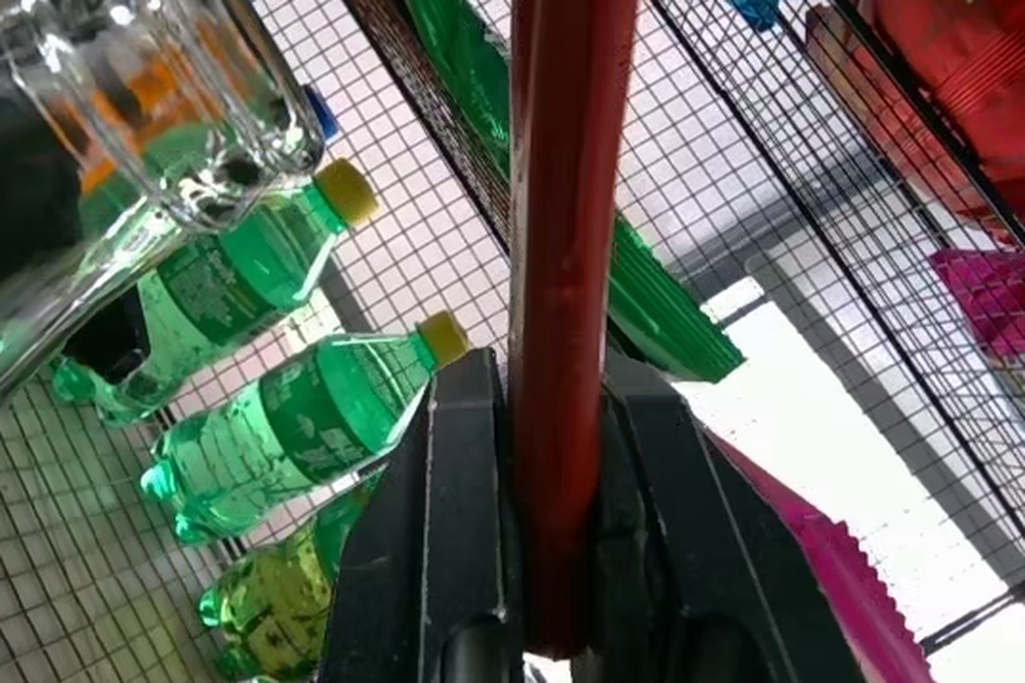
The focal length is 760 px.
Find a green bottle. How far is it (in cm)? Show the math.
Pixel: (230, 285)
Endpoints: (69, 401), (367, 185)
Size in the image = √((367 - 69)² + (401 - 185)²) = 368 px
Real size ≈ 16.4 cm
Distance from the camera = focal length × real size / size in the image = 760 × 16.4 / 368 = 33.9 cm
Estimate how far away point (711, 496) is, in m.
0.068
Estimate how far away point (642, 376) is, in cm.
8.4
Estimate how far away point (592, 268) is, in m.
0.063
